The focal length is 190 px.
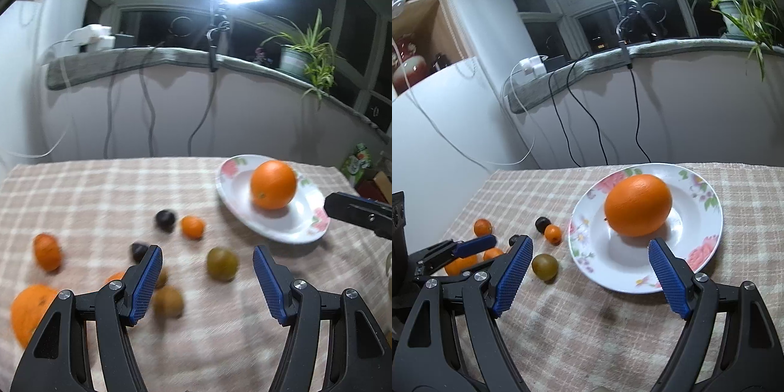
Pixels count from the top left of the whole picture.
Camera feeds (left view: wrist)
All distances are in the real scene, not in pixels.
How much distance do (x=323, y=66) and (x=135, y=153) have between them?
570 mm

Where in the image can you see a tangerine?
(47, 252)

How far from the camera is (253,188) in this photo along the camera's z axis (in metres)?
0.229

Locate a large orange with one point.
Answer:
(31,312)

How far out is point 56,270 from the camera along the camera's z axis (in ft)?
0.473

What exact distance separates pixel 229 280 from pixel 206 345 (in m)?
0.072

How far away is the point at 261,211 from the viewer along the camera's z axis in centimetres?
24.5

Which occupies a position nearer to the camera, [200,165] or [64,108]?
[200,165]

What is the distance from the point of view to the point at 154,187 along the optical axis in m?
0.260

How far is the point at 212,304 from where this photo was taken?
0.150m

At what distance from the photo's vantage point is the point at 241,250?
0.201 m

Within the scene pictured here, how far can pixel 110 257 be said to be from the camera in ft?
0.564

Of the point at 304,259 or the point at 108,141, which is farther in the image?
the point at 108,141

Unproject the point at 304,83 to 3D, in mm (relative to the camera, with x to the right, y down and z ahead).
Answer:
(318, -343, 408)

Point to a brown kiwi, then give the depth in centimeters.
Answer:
(168, 301), 12.8 centimeters

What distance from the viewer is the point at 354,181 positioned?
0.623m

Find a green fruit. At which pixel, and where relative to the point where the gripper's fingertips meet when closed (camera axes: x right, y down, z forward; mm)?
(222, 264), offset (15, 24, 30)

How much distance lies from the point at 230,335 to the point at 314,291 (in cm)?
10.7

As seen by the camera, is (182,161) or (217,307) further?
(182,161)

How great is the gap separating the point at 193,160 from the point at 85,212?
199 millimetres

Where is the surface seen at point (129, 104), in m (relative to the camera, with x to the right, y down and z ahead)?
(-0.164, -0.223, 0.397)

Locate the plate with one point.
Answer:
[299,233]
